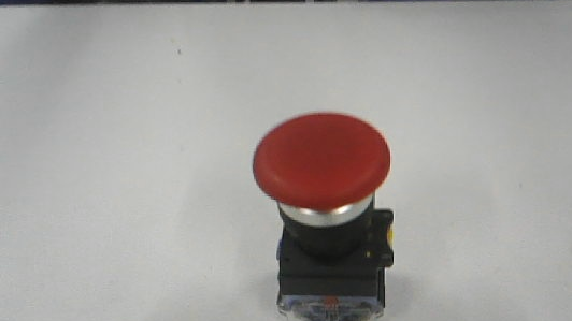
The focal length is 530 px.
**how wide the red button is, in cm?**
3.6 cm or so.

